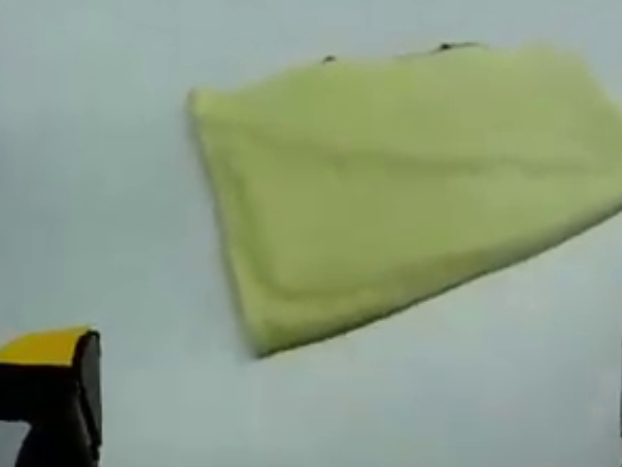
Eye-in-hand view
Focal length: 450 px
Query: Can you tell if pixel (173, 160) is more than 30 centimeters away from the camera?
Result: no
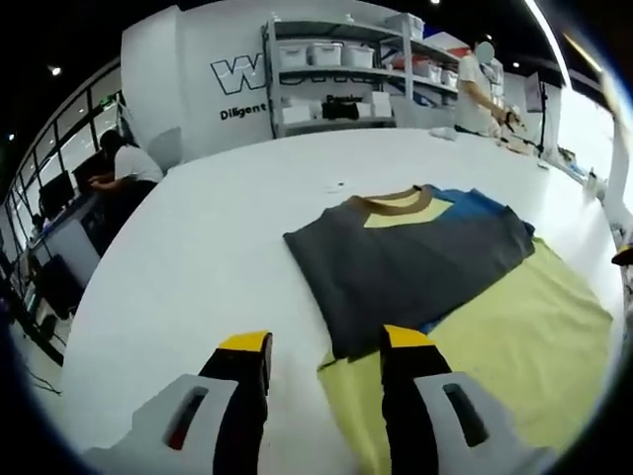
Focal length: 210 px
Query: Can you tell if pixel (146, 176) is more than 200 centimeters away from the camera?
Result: no
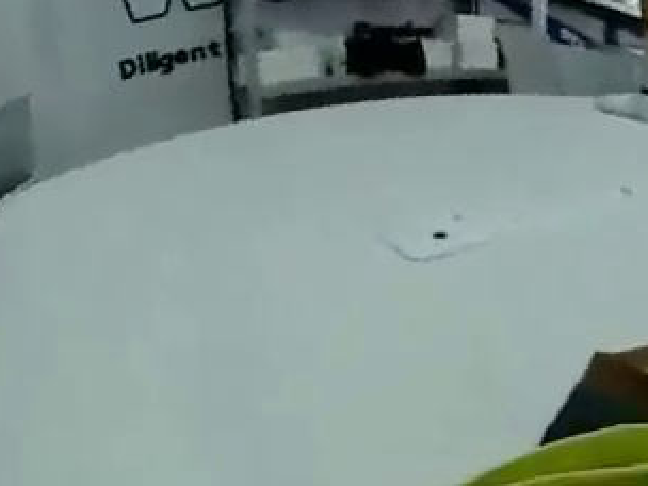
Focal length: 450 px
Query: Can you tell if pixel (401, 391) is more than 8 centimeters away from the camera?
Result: yes
